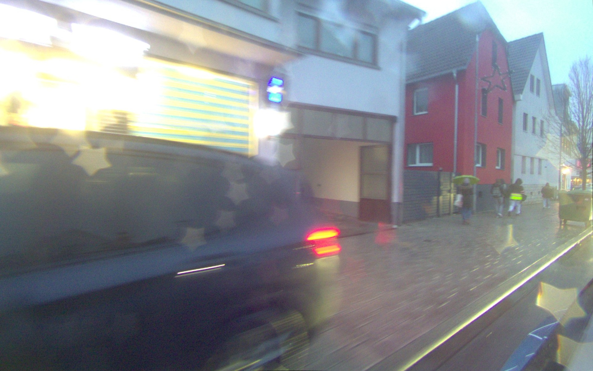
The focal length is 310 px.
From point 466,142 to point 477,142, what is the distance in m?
0.59

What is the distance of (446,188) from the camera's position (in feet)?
48.5

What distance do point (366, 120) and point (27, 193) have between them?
9.22m

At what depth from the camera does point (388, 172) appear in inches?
401

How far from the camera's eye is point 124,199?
143 centimetres

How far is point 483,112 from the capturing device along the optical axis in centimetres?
1619

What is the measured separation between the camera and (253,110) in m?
6.67

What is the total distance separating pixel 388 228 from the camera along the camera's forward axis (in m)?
9.48

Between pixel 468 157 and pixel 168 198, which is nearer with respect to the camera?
pixel 168 198

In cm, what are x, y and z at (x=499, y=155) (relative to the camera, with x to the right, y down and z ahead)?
(1171, -141, 1736)

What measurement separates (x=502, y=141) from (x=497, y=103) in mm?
2121

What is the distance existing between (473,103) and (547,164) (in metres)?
15.3

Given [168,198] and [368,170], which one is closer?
[168,198]

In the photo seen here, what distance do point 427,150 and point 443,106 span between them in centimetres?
236

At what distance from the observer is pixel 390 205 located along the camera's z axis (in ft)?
33.6

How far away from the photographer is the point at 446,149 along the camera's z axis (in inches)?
586

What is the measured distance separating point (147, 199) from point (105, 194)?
0.18m

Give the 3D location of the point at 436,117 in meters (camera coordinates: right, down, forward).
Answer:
(7.15, -3.08, 15.20)

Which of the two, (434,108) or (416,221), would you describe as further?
(434,108)

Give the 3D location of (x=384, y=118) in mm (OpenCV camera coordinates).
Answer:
(3002, -2001, 10028)

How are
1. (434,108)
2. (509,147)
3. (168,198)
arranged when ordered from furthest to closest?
(509,147)
(434,108)
(168,198)

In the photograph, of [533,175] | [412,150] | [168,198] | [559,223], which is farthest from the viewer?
[533,175]

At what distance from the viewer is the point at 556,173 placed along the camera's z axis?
28296mm
